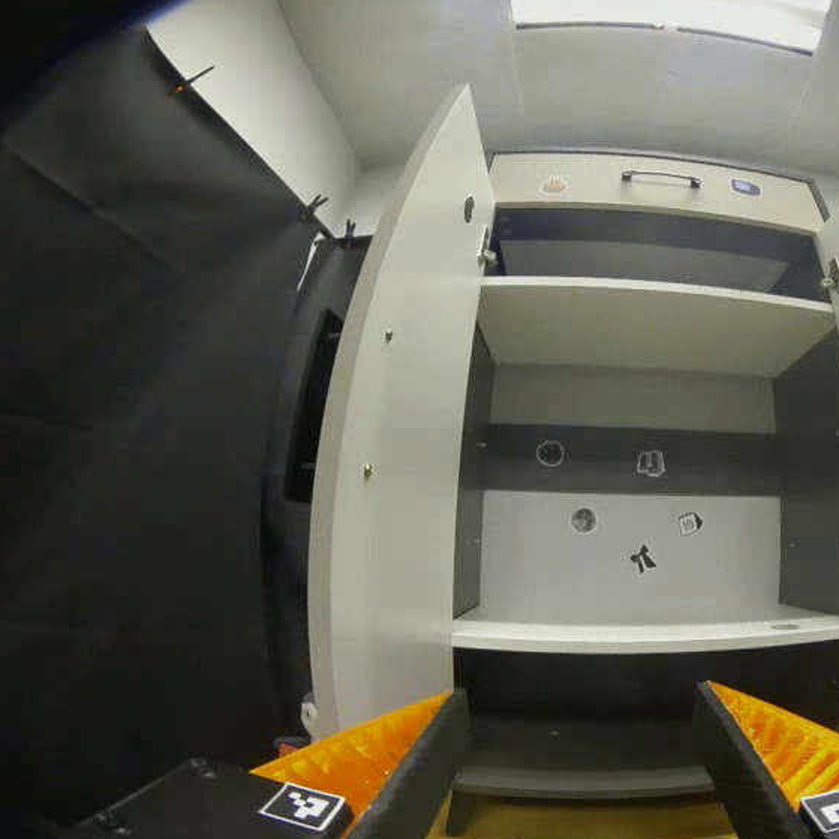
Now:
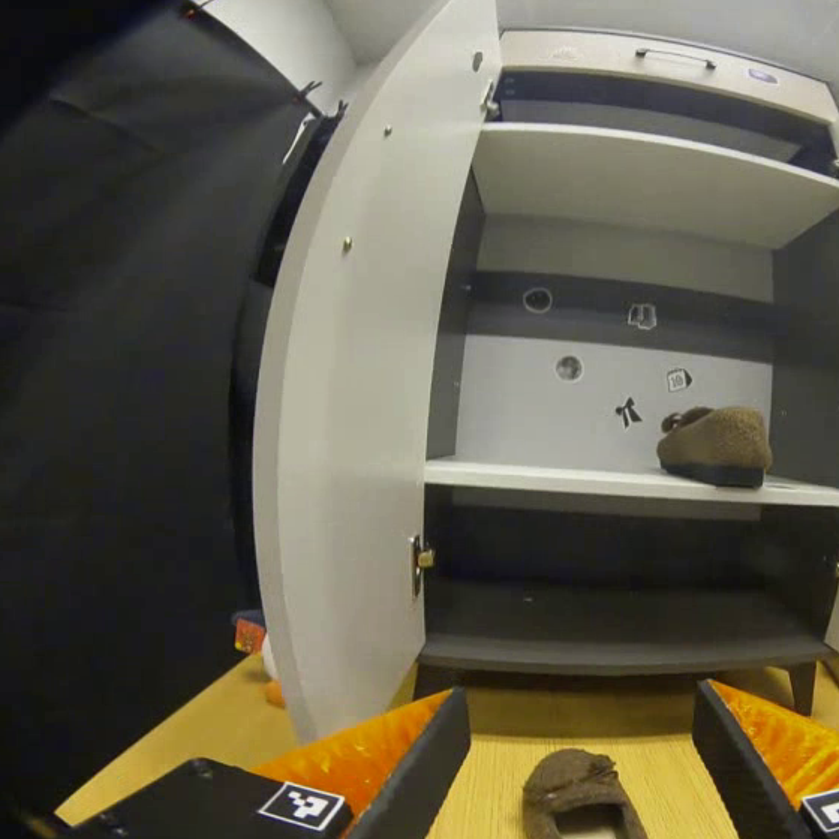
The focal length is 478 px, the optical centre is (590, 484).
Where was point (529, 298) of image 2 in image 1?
[542, 452]
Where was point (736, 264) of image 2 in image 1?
[736, 397]
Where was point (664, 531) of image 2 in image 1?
[680, 666]
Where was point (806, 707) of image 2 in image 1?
hidden
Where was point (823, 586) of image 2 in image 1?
[832, 707]
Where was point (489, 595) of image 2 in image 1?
[518, 731]
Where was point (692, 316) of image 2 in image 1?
[698, 458]
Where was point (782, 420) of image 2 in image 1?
[792, 552]
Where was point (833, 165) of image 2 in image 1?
[820, 285]
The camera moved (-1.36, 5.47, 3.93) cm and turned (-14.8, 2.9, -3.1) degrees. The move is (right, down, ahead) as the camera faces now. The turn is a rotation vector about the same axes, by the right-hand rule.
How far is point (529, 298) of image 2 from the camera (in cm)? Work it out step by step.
Same point in image 1: (542, 452)
Lens distortion: too large to triangulate
Depth ≈ 63.7 cm
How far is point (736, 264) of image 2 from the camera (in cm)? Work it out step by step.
Same point in image 1: (736, 397)
Lens distortion: too large to triangulate
Depth ≈ 65.2 cm
